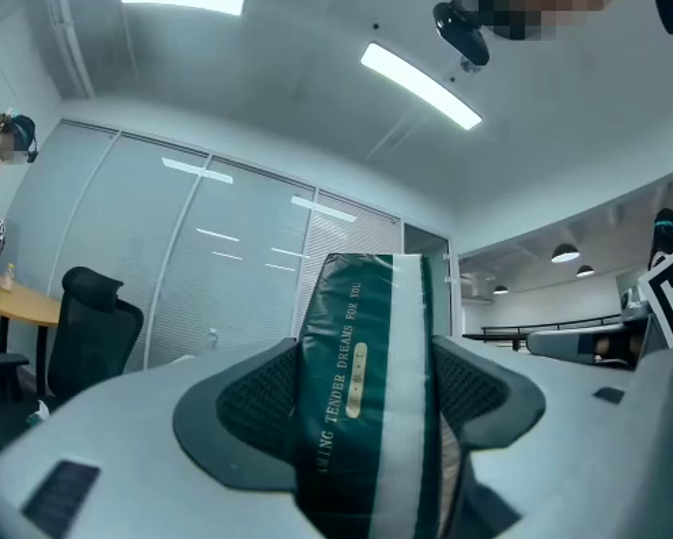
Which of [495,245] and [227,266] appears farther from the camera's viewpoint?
[495,245]

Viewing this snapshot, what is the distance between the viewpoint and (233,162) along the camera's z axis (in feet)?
5.662

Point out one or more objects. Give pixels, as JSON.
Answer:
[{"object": "packet", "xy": [373, 407]}]

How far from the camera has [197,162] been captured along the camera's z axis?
1.606 metres

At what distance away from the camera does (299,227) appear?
1883mm

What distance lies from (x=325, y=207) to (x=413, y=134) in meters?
1.742

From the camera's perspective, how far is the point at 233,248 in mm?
1632

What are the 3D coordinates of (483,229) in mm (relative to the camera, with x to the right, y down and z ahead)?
(2004, -510, 2345)

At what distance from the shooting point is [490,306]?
504.2 cm

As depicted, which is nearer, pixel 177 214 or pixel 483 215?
pixel 177 214

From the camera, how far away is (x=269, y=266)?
1724 mm

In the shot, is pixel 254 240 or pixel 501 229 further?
pixel 501 229

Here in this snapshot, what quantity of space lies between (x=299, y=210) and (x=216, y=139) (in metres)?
1.148

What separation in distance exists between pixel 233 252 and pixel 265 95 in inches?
77.83

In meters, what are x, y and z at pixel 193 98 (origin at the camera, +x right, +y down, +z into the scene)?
(-1.693, -1.831, 1.624)

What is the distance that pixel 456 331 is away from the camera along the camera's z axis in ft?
7.823

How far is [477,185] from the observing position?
97.39 inches

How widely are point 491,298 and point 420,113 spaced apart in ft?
17.963
